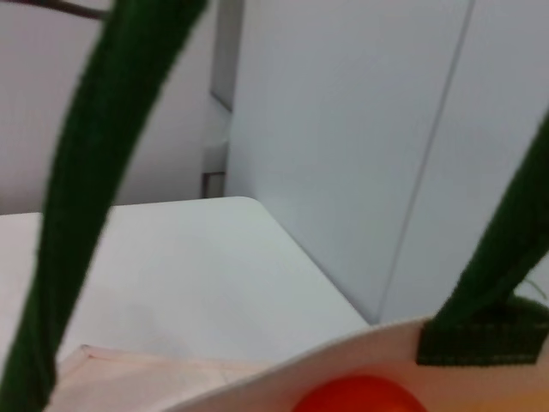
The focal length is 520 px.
How much distance separates the camera from the spot at (x=370, y=74)?
540 mm
Determine the distance from the spot at (x=370, y=74) to the spot at (x=247, y=194).
363 mm
How far into the scene is the spot at (x=212, y=349), counting from the camera?
497 mm
Please identify which of the spot at (x=127, y=290) and the spot at (x=247, y=194) is nearest the camera.
The spot at (x=127, y=290)
How distant is the spot at (x=262, y=293) from the spot at (x=127, y=290)?
147 mm
